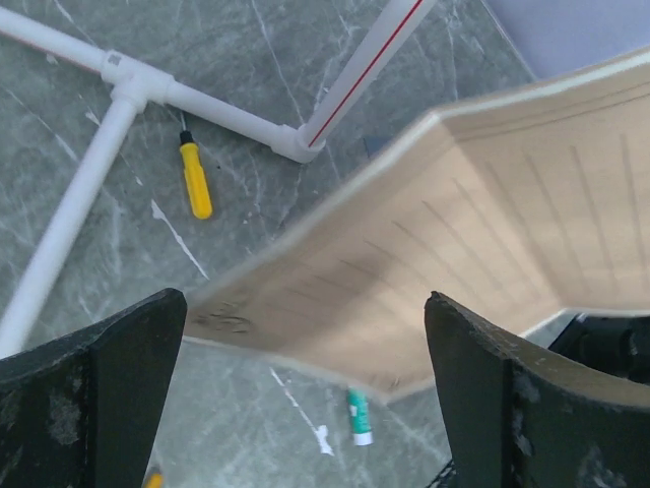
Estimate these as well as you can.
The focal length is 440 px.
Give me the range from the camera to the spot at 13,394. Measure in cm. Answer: 6.7
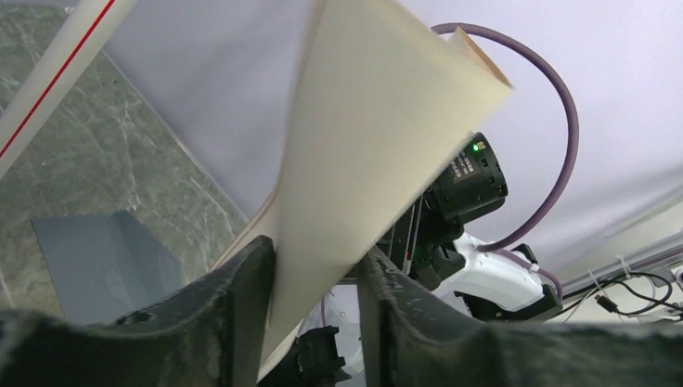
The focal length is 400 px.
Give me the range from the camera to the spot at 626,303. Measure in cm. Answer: 68.6
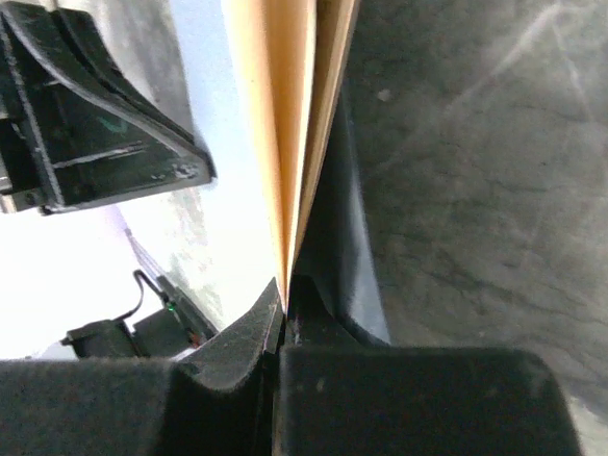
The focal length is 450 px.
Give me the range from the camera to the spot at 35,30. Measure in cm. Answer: 21.1
